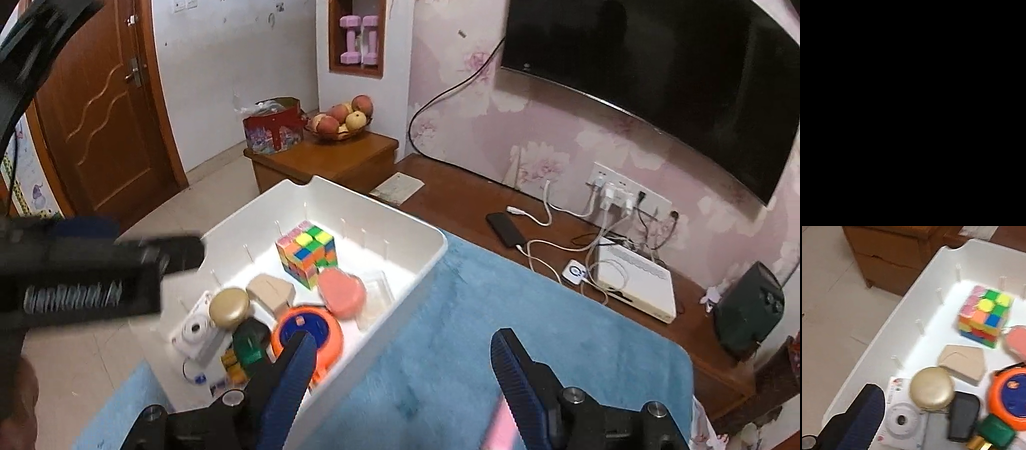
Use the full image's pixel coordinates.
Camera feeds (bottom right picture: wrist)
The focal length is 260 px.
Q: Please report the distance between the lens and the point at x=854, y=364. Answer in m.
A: Relative to the camera, the point at x=854, y=364 sits at a depth of 1.181 meters.
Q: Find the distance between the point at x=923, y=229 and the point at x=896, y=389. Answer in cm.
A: The point at x=896, y=389 lies at a distance from the point at x=923, y=229 of about 64.5 centimeters.
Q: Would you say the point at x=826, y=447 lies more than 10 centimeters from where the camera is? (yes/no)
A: No
